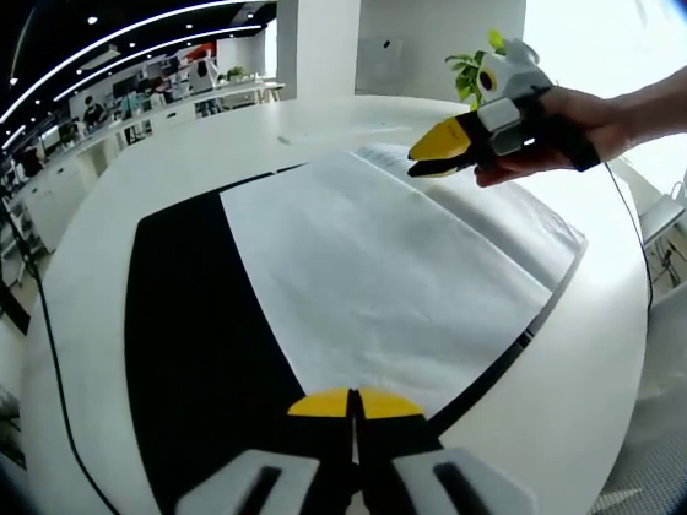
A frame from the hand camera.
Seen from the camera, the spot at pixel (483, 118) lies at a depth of 157 mm.
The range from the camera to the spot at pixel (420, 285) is 171 mm.
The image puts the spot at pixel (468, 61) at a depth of 632 mm.
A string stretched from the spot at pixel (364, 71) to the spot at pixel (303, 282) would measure 3723 mm.
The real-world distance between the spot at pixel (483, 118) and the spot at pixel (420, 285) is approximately 139 mm.
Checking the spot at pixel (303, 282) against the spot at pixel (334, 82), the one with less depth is the spot at pixel (303, 282).
